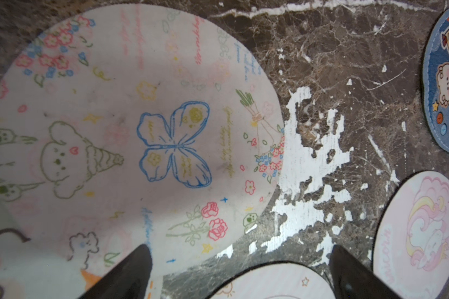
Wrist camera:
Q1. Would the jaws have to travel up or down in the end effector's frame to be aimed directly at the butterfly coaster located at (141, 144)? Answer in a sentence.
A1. For pointing at the butterfly coaster located at (141, 144), the required vertical shift in the gripper's own frame is up.

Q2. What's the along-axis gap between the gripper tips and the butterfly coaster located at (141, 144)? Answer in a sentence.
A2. The forward distance from the fingertips along the approach axis to the butterfly coaster located at (141, 144) is 4.8 cm.

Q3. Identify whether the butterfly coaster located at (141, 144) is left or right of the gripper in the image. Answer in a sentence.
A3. Aligning the TCP with the butterfly coaster located at (141, 144) requires a shift to the left.

